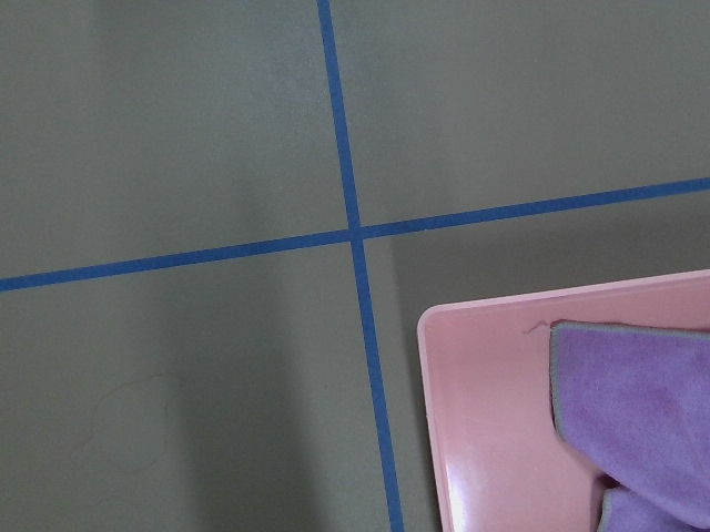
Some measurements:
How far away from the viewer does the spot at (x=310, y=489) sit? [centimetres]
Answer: 40.1
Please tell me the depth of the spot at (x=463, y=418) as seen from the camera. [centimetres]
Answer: 40.2
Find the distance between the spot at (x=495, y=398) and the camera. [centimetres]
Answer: 40.3
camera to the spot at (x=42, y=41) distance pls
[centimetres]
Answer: 43.9
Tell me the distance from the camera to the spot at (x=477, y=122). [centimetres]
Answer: 42.6
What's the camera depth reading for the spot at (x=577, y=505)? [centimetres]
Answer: 39.7
